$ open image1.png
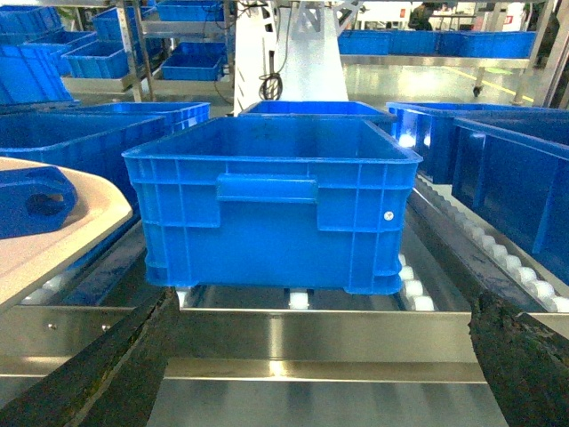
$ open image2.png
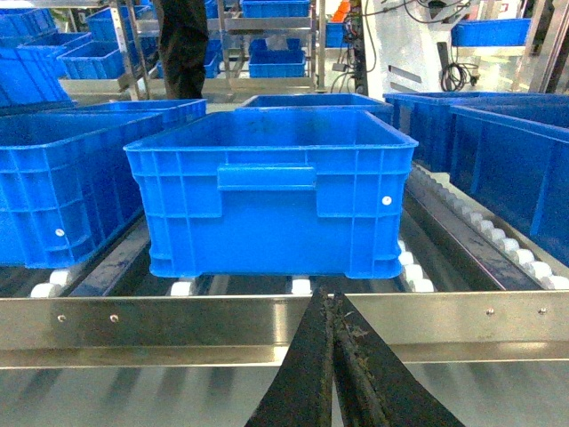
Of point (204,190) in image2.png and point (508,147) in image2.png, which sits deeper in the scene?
point (508,147) in image2.png

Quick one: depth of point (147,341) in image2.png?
about 0.414 meters

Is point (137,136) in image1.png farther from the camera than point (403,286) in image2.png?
yes

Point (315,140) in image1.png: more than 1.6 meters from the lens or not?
no

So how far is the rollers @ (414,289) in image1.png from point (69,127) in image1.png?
about 0.847 meters

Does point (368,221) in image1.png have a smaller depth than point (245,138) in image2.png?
yes

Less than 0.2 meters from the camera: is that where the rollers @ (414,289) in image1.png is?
no

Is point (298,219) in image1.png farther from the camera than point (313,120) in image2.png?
no

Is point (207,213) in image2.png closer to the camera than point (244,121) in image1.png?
yes

